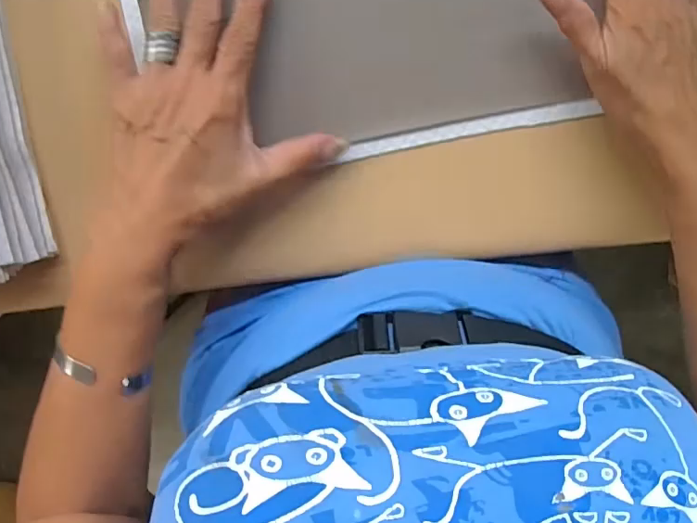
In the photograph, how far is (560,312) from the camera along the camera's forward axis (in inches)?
11.98

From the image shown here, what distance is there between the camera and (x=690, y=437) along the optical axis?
0.197 meters

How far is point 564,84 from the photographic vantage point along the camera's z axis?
0.297 metres

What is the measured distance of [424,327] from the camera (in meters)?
0.273

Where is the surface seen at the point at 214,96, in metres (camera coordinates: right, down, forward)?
(-0.064, -0.080, 0.260)

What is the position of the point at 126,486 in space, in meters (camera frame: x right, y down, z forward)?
(-0.115, 0.114, 0.260)

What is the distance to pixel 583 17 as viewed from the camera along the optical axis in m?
0.246

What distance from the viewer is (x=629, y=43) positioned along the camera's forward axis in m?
0.240

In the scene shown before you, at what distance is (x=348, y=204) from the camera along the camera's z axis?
321 millimetres

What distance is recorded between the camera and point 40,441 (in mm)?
261

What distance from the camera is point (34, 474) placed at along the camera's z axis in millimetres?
259

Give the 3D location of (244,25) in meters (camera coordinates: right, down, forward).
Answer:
(-0.051, -0.116, 0.260)
